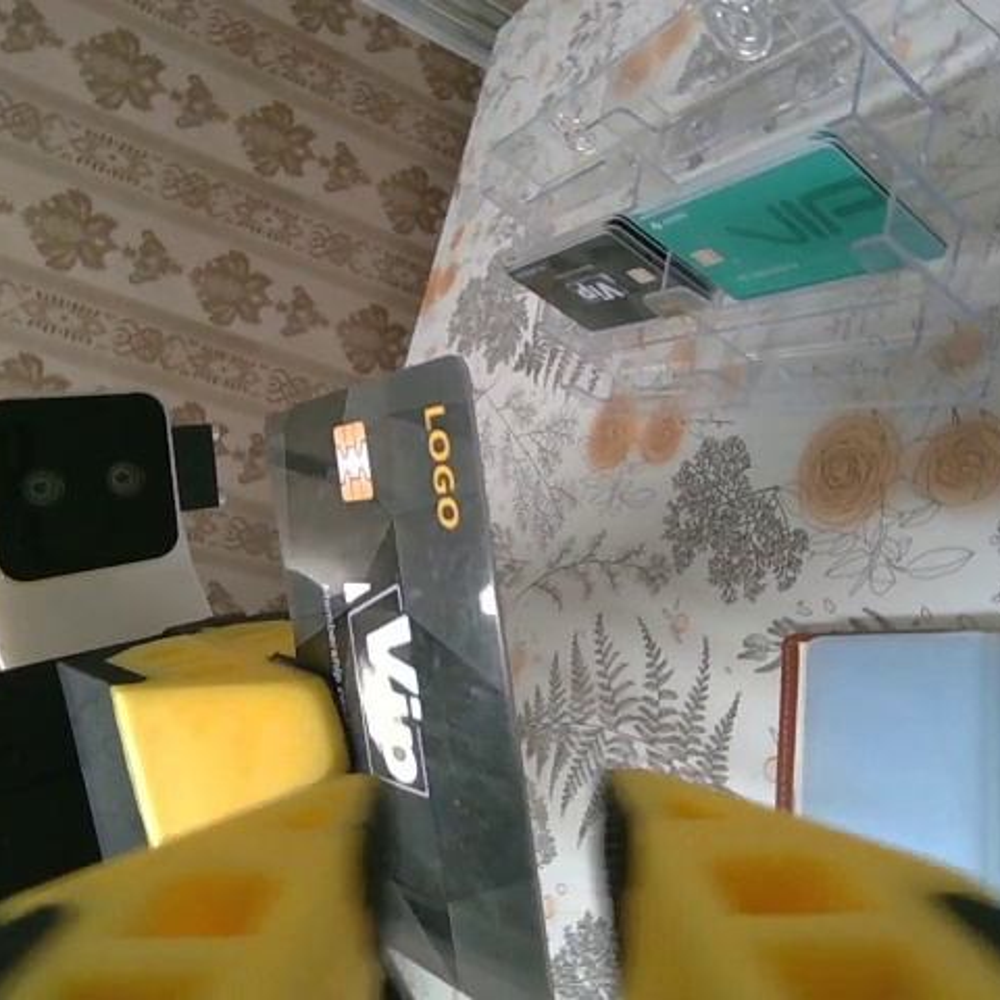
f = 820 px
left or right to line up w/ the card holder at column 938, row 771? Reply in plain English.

Compared with the jaws, the card holder at column 938, row 771 is off to the right.

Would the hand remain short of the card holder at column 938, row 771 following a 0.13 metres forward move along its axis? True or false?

false

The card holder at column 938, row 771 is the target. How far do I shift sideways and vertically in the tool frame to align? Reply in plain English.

In the gripper frame, pointing the fingers straight at the card holder at column 938, row 771 calls for a shift of 0.118 metres right and 0.082 metres down.

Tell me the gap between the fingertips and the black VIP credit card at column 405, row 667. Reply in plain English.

The gap from the gripper tips to the black VIP credit card at column 405, row 667 is around 0.025 metres.

